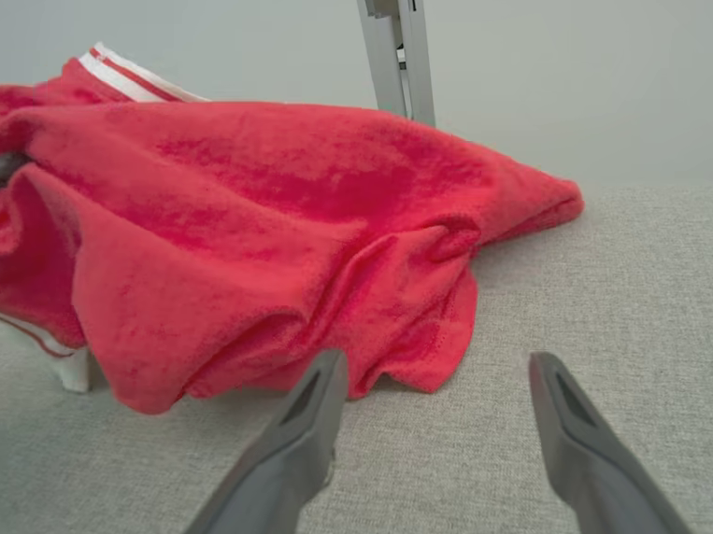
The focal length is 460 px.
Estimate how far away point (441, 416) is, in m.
0.188
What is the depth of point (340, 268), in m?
0.195
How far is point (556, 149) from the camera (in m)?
0.622
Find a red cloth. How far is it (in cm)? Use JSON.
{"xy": [220, 237], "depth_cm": 17.8}
